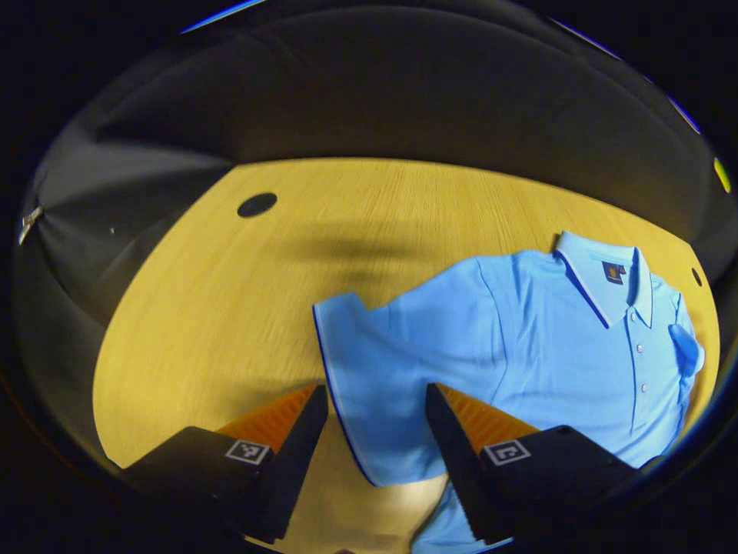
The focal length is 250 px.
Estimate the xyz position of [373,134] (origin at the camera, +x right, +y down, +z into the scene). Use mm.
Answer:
(4, -202, 259)

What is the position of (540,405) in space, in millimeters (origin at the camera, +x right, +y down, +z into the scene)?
(110, 94, 110)

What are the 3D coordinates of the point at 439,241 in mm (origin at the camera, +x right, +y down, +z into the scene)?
(62, -36, 211)

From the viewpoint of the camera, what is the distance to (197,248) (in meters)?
0.23

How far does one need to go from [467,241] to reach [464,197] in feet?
0.27

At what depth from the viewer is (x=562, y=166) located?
21.7cm

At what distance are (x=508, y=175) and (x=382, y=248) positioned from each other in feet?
0.78

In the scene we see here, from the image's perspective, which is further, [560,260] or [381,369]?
[560,260]

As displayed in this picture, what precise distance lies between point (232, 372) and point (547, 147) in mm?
412

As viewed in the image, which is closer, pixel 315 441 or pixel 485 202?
pixel 315 441

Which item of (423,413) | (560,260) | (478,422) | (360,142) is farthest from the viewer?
(360,142)

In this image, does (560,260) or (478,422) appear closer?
(478,422)

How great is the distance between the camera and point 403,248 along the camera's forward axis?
209 mm

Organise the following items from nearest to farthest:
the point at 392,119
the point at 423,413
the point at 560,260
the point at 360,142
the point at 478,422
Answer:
the point at 478,422
the point at 423,413
the point at 560,260
the point at 392,119
the point at 360,142

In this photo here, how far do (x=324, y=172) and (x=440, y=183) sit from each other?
15.2 centimetres

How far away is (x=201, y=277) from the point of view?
207 mm

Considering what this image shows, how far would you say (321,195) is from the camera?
26.8 cm

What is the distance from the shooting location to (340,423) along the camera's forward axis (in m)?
0.12

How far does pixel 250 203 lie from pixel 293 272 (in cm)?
15.3

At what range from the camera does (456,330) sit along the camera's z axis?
0.510 ft

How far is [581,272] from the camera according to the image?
16.5cm

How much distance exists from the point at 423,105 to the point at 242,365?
1.058 ft

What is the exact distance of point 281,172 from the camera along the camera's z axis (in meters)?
0.31
